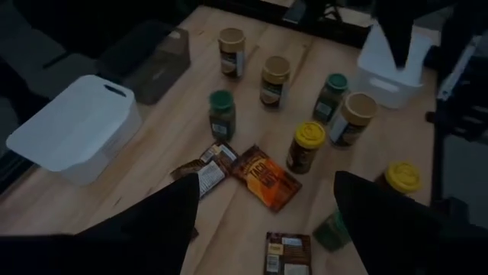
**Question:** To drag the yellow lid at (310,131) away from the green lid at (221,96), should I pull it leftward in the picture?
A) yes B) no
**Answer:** B

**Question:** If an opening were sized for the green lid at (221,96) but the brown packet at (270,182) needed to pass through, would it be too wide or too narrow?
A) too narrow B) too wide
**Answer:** A

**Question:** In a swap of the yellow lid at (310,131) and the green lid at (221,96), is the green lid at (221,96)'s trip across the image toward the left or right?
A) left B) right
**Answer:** B

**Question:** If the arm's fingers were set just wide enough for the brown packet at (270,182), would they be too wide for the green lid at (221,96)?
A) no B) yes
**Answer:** B

